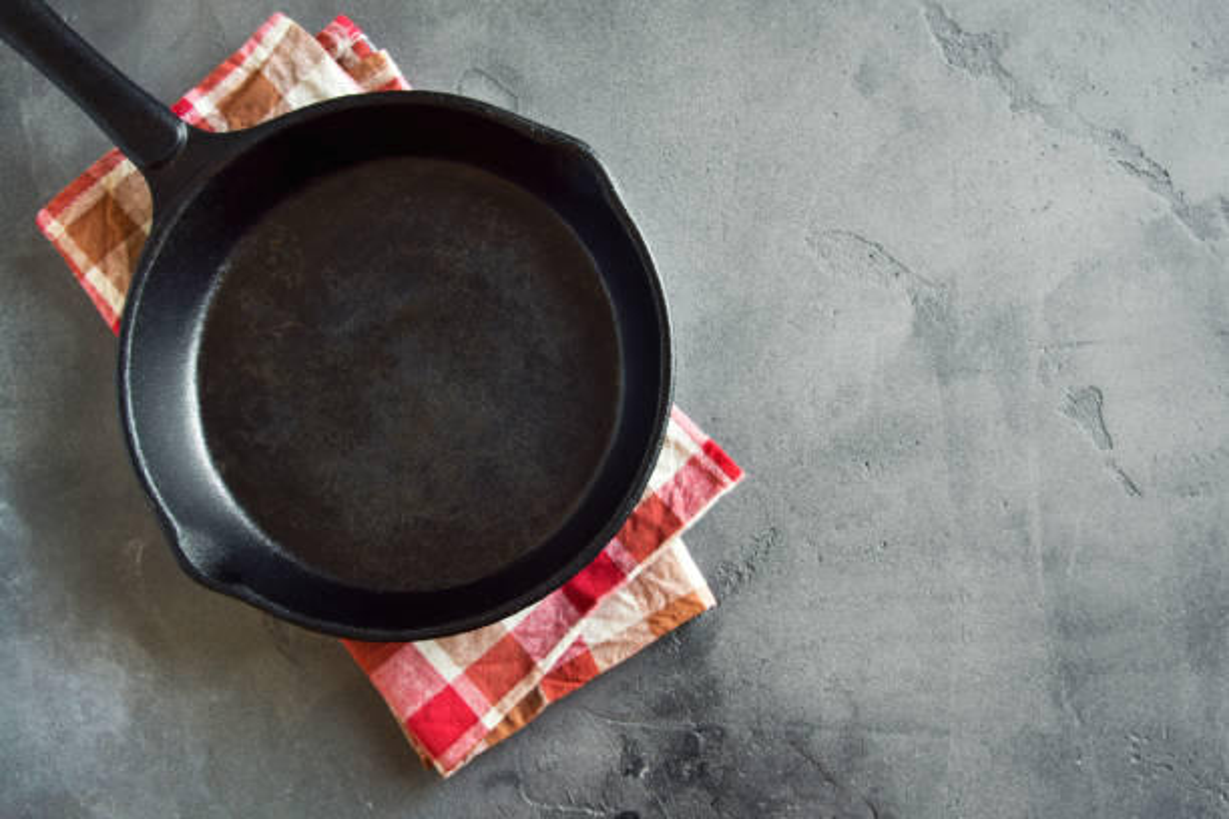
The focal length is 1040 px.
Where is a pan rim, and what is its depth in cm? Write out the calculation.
Location: (241, 143)
Edges: (157, 207), (631, 508)
Size in the image = sqrt((631 - 157)^2 + (508 - 207)^2) = 561 px
True size: about 24.8 cm
Distance from the camera = focal length * true size / size in the image = 1040 * 24.8 / 561 = 46.0 cm
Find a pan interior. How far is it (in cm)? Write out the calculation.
Location: (410, 374)
Edges: (362, 583), (454, 165)
Size in the image = sqrt((454 - 362)^2 + (583 - 165)^2) = 428 px
True size: about 21.0 cm
Distance from the camera = focal length * true size / size in the image = 1040 * 21.0 / 428 = 51.0 cm
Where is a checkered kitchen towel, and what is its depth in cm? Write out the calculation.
Location: (527, 641)
Edges: (183, 99), (599, 671)
Size in the image = sqrt((599 - 183)^2 + (671 - 99)^2) = 707 px
True size: about 34.6 cm
Distance from the camera = focal length * true size / size in the image = 1040 * 34.6 / 707 = 50.9 cm
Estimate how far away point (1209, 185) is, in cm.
55.3
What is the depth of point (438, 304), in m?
0.512
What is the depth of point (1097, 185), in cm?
55.1
